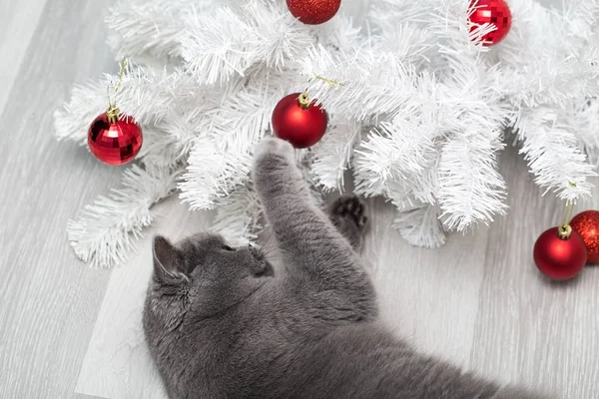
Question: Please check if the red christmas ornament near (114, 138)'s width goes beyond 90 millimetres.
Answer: Nope.

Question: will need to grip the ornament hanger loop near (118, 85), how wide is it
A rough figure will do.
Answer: 8 millimetres.

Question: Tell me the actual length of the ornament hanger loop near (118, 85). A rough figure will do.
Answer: 55 millimetres.

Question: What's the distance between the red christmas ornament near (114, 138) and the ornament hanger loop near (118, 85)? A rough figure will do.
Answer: 55 millimetres.

